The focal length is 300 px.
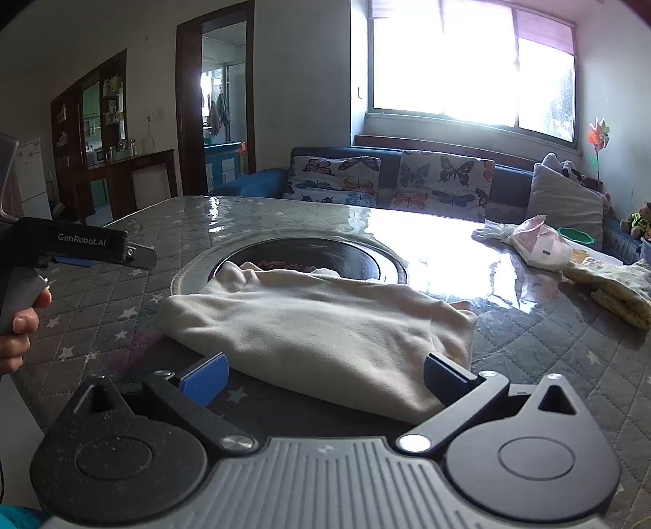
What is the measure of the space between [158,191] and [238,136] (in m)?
1.678

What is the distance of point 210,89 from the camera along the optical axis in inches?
134.46

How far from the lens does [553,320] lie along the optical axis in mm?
291

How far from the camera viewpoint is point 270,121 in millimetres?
2085

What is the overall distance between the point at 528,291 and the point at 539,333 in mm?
105

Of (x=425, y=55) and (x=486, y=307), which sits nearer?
(x=486, y=307)

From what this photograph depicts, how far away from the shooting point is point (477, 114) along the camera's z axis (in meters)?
2.201

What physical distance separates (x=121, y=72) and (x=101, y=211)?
6.558ft

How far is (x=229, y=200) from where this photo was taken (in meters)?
0.764

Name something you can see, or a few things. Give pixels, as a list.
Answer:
- bright window [472,61]

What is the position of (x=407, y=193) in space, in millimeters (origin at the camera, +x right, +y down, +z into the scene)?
(518, -553, 1787)

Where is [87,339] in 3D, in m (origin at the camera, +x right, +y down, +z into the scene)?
(-0.268, 0.065, 0.259)

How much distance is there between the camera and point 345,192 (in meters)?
1.855

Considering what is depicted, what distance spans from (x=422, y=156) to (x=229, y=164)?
2631mm

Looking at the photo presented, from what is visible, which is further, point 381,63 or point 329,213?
point 381,63

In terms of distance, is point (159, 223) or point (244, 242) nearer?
point (244, 242)

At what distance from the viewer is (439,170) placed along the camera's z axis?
1690 millimetres

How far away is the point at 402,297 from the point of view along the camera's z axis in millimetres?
298
